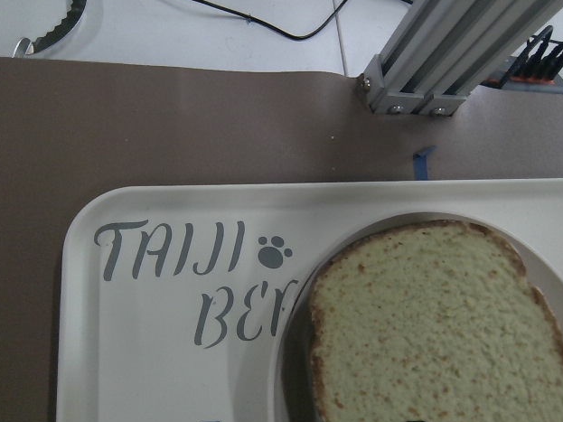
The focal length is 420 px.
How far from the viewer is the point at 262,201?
0.817 ft

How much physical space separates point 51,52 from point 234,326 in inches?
11.15

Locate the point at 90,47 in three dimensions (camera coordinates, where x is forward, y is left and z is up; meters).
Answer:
(0.360, 0.163, 0.140)

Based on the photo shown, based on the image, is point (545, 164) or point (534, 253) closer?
point (534, 253)

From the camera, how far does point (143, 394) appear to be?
0.204 m

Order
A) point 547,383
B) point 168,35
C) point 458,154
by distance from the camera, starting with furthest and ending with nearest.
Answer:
point 168,35 > point 458,154 > point 547,383

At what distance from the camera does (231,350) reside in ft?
0.724

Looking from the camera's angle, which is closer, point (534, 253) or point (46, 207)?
point (46, 207)

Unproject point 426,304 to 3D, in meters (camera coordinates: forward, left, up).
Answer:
(0.191, -0.066, -0.043)

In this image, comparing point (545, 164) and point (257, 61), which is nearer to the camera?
point (545, 164)

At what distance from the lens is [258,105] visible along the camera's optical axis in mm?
274

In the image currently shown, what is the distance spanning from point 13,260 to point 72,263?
0.101ft

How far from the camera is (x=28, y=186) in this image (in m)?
0.225

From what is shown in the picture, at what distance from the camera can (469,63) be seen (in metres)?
0.254

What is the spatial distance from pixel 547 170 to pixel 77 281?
32.6 centimetres

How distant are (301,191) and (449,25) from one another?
12.0 centimetres

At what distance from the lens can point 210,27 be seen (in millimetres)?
395

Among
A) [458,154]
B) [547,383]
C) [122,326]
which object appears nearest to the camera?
[547,383]

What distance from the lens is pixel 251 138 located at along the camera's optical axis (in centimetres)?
26.5

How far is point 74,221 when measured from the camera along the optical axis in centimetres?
21.3

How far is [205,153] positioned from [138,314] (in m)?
0.100

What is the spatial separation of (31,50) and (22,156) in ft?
0.545

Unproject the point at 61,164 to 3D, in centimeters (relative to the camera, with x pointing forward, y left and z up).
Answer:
(23.3, 12.1, 2.5)
